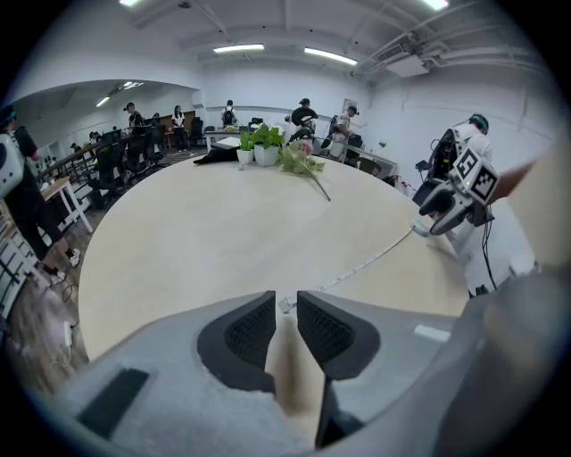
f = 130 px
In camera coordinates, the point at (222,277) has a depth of 0.13 m.
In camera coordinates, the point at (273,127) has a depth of 0.36 m.
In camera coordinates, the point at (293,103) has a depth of 3.44 m.
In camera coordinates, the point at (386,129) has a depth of 2.65 m.
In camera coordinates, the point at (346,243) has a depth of 0.20 m.
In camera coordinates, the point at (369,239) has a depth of 0.22 m.
